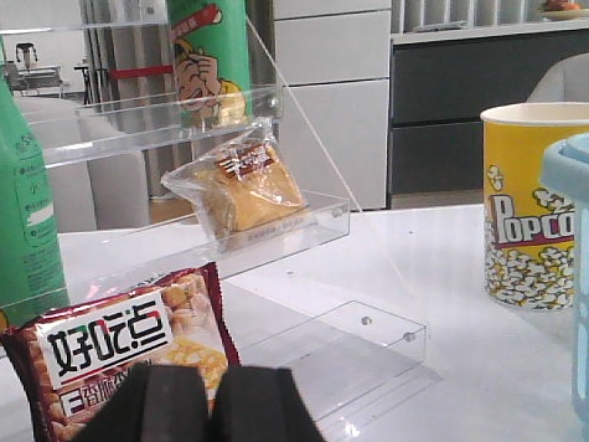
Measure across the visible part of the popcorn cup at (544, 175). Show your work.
Real size ≈ 19.6 cm
Opposite edges: (544, 103), (544, 309)
Size in the image = 309 − 103 = 206 px
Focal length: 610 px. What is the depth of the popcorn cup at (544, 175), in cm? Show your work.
Depth = focal length × real size / size in the image = 610 × 19.6 / 206 = 58.0 cm
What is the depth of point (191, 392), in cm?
10.5
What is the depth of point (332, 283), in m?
0.683
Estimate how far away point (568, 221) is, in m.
0.533
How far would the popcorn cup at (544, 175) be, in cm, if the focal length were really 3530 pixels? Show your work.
Depth = focal length × real size / size in the image = 3530 × 19.6 / 206 = 335.9 cm
